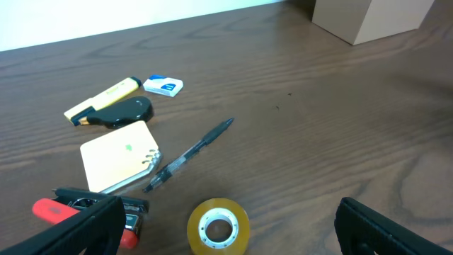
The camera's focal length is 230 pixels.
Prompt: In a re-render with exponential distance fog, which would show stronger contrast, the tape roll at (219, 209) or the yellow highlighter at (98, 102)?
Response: the tape roll

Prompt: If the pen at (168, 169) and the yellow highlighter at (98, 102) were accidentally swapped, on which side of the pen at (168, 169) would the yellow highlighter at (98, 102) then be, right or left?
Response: right

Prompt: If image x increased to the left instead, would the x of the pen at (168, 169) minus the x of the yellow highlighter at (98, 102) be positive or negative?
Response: negative

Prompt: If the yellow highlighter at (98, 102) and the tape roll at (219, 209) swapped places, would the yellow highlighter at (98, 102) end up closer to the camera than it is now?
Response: yes

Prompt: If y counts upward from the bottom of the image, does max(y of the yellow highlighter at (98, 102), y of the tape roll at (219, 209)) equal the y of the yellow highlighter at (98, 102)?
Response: yes

